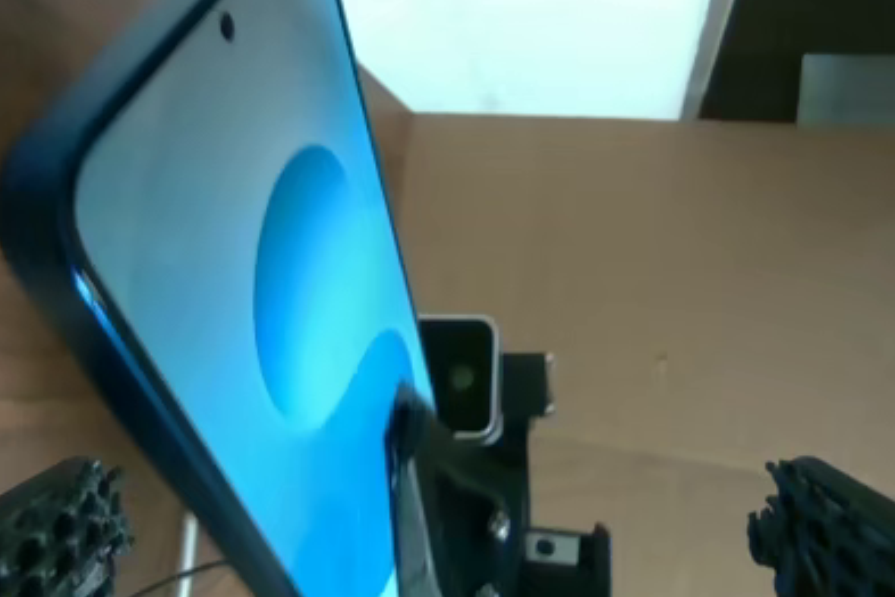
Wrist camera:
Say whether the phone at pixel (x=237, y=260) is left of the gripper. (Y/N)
Y
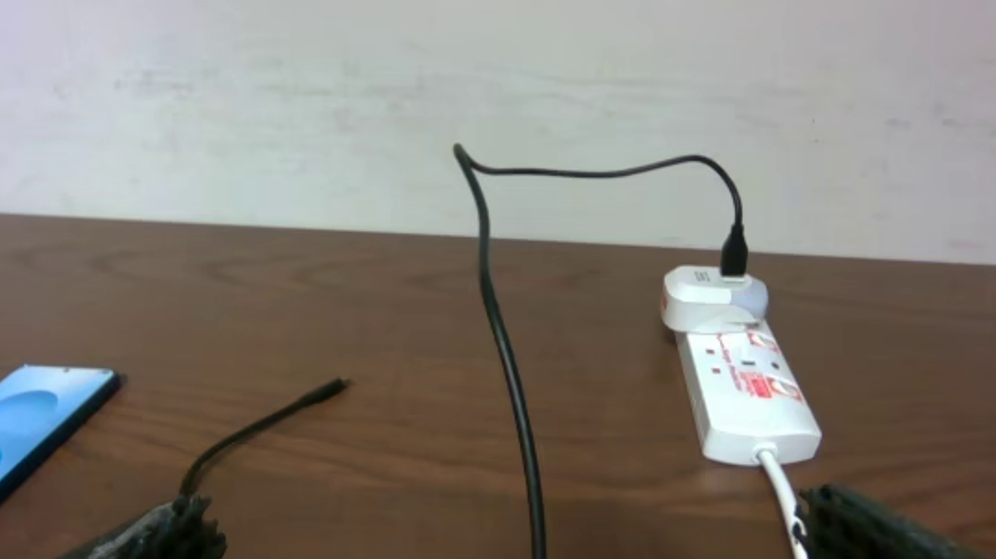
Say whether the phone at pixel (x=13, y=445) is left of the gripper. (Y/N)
Y
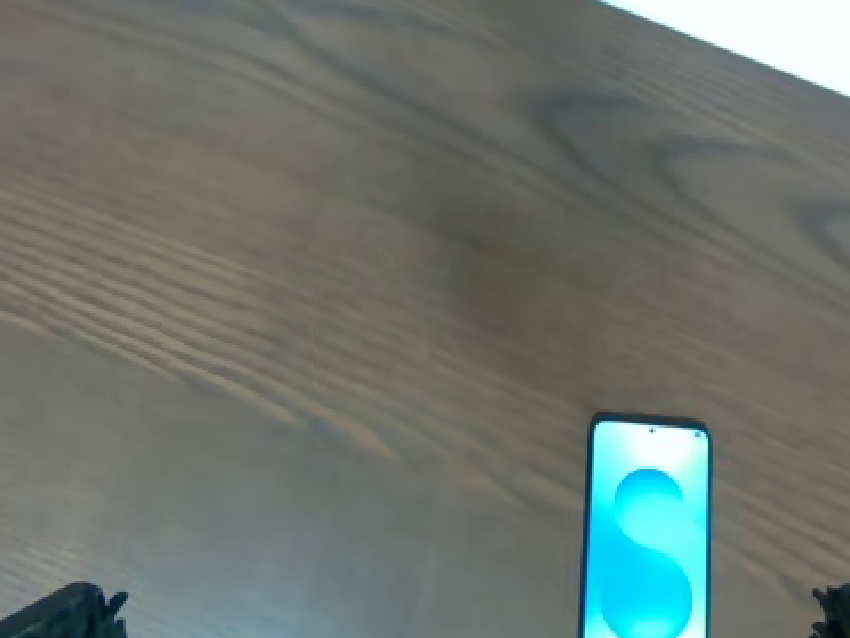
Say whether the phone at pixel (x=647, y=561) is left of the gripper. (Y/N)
N
